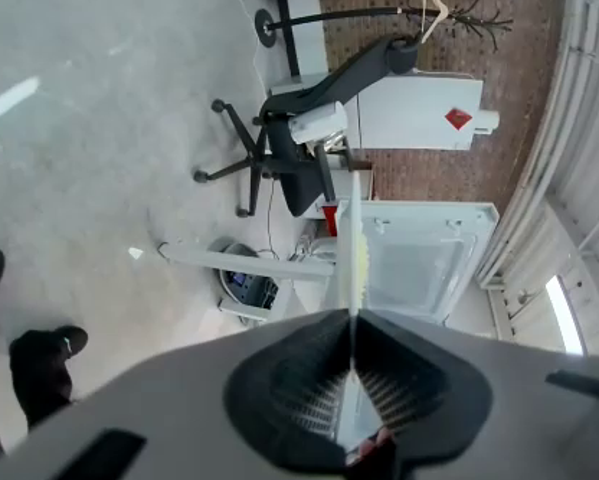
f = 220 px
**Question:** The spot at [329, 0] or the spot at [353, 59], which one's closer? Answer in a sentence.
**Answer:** Between the spot at [353, 59] and the spot at [329, 0], the one closer to the camera is the spot at [353, 59].

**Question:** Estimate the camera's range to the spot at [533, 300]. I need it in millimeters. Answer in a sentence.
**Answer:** Measured from the camera, the spot at [533, 300] is 1640 mm away.

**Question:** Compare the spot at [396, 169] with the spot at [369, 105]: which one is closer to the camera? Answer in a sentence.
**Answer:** From the camera's viewpoint, the closer of the spot at [396, 169] and the spot at [369, 105] is the spot at [369, 105].

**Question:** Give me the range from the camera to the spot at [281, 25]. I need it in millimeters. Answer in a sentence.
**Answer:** The depth of the spot at [281, 25] is 1027 mm.

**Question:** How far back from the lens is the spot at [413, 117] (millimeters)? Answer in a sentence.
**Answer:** The picture puts the spot at [413, 117] at a depth of 1072 mm.

